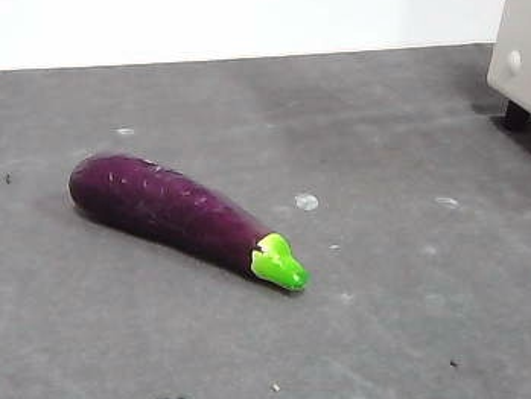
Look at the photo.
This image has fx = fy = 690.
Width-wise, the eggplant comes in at 39 mm.
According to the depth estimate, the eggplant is 386 mm from the camera.
